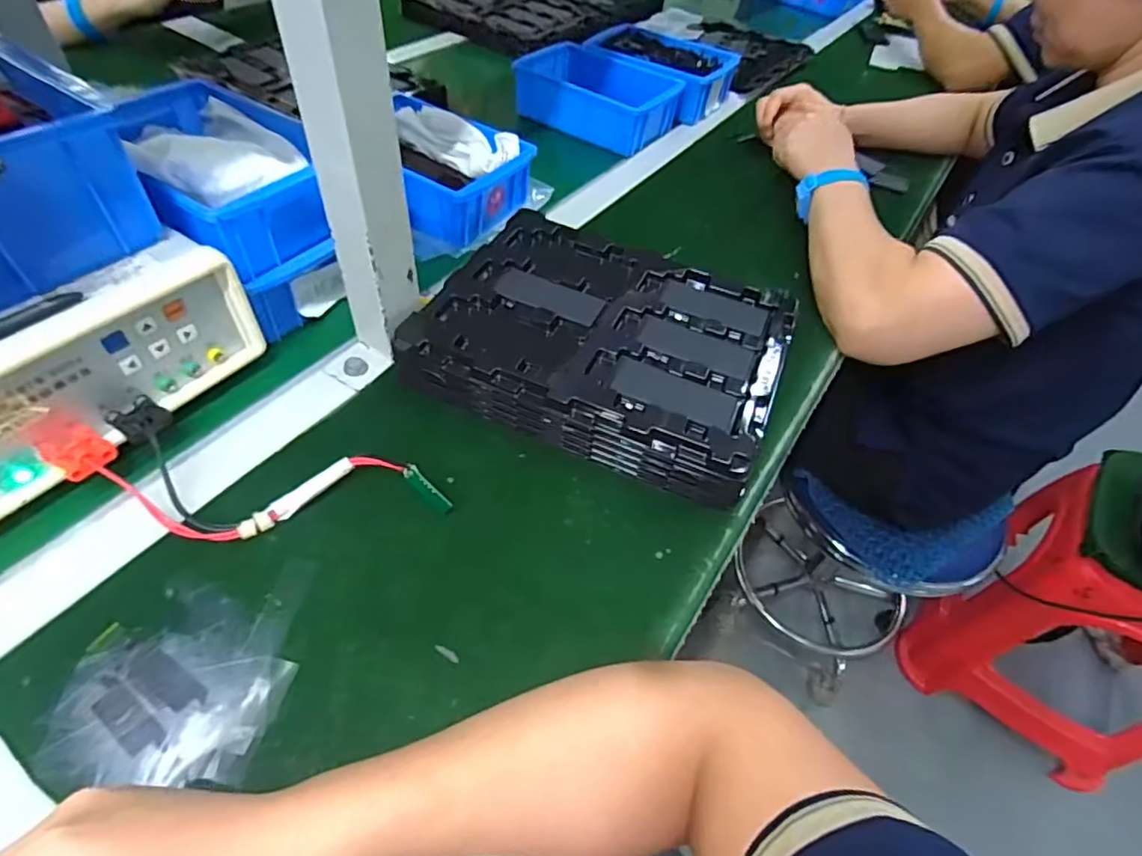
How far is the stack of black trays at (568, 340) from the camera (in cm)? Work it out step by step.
Edge pixels: (399, 324), (761, 445)
Actual size ≈ 31.8 cm
Apparent size = √((761 − 399)² + (445 − 324)²) = 382 px
Focal length ≈ 590 px
Depth = focal length × actual size ÷ apparent size = 590 × 31.8 ÷ 382 = 49.1 cm
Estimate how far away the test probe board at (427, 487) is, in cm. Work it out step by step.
Edge pixels: (405, 466), (449, 511)
Actual size ≈ 4.2 cm
Apparent size = √((449 − 405)² + (511 − 466)²) = 63 px
Depth = focal length × actual size ÷ apparent size = 590 × 4.2 ÷ 63 = 39.3 cm
